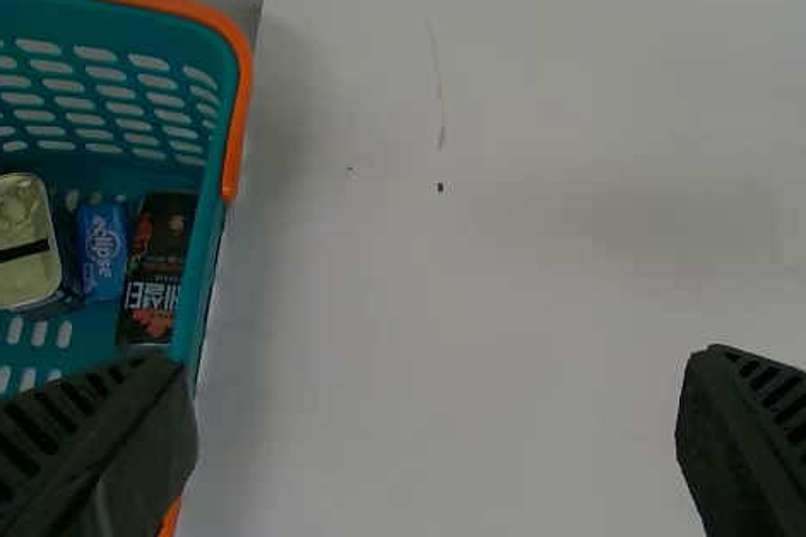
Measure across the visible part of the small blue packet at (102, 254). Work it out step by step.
True span: about 7.6 cm
Edge pixels: (100, 204), (105, 300)
Span in pixels = sqrt((105 - 100)^2 + (300 - 204)^2) = 96 px
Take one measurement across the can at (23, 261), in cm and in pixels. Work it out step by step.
True span: about 10.7 cm
Edge pixels: (9, 175), (33, 319)
Span in pixels = sqrt((33 - 9)^2 + (319 - 175)^2) = 146 px
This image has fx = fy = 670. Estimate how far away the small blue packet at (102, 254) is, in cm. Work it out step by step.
Depth = focal length * true span / span in pixels = 670 * 7.6 / 96 = 53.0 cm
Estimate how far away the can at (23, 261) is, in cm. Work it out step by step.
Depth = focal length * true span / span in pixels = 670 * 10.7 / 146 = 49.1 cm
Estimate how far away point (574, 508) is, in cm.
39.0
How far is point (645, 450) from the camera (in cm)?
40.5
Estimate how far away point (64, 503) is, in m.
0.076
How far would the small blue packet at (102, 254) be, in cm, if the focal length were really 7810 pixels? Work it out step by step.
Depth = focal length * true span / span in pixels = 7810 * 7.6 / 96 = 618.3 cm
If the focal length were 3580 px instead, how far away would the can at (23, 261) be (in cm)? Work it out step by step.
Depth = focal length * true span / span in pixels = 3580 * 10.7 / 146 = 262.4 cm
